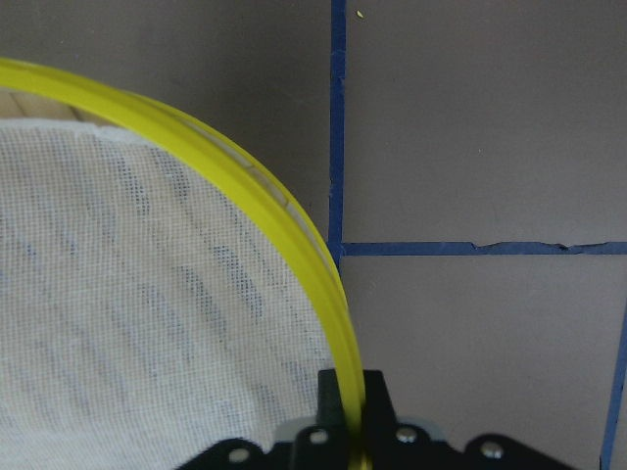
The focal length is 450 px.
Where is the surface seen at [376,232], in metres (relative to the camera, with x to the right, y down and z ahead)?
(0.042, 0.000, 0.330)

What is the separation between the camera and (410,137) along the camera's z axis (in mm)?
317

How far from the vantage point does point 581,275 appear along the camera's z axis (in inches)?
13.60

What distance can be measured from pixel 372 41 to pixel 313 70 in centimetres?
4.4

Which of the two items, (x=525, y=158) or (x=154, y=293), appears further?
(x=525, y=158)

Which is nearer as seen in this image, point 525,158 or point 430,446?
point 430,446

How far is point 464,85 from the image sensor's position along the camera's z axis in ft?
1.02

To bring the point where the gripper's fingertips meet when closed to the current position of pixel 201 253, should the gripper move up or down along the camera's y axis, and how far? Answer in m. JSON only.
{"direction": "up", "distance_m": 0.053}

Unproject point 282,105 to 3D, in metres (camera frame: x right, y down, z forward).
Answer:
(-0.025, -0.086, 0.307)

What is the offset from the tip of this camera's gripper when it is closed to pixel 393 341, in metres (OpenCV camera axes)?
(0.046, 0.024, 0.188)

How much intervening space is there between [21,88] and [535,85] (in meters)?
0.31

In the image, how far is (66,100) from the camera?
0.383 feet

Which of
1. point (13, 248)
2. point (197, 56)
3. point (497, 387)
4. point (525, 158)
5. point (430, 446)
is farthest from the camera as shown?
point (497, 387)

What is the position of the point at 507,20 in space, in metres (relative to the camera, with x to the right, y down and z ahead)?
(0.127, -0.143, 0.305)

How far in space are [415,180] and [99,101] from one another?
24.2 cm

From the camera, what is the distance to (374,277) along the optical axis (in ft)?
1.10

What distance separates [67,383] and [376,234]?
8.57 inches

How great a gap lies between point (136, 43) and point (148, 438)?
241mm

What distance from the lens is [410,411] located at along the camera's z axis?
36.1 cm

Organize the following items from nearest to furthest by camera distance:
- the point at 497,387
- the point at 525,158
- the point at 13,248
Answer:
the point at 13,248
the point at 525,158
the point at 497,387

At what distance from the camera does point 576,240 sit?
33.9 centimetres

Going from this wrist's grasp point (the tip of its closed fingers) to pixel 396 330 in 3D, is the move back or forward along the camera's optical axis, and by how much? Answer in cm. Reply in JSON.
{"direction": "forward", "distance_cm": 18.7}

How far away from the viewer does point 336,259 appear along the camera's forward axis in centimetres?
33.1

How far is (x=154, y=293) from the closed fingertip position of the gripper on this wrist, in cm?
8.0

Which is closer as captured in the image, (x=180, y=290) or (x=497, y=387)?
(x=180, y=290)

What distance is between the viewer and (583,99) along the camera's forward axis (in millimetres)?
318
